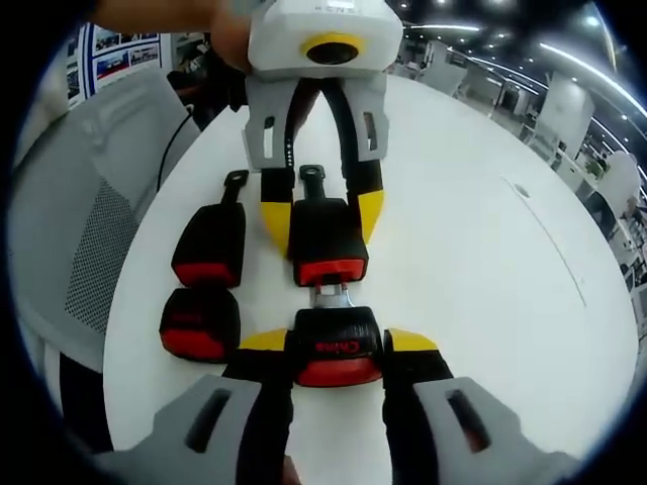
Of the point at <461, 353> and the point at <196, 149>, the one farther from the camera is the point at <196, 149>.
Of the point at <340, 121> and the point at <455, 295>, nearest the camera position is the point at <340, 121>.
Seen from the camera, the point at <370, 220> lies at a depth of 16 centimetres.
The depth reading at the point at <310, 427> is 9 centimetres.
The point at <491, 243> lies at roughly 21 centimetres from the camera.
